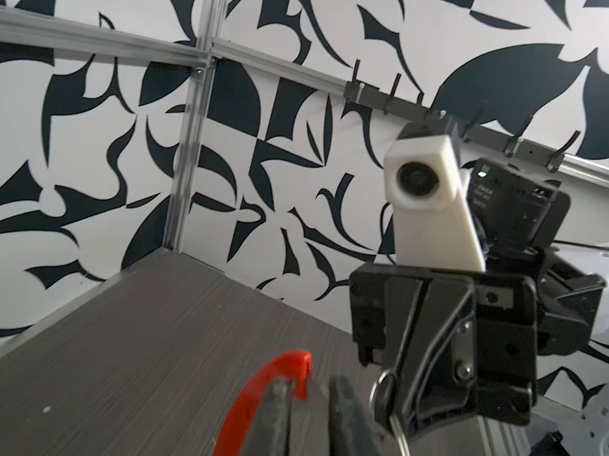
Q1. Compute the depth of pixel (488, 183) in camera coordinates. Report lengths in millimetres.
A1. About 246 millimeters.

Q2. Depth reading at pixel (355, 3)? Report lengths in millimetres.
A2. About 635 millimeters.

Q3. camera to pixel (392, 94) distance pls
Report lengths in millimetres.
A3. About 641 millimeters.

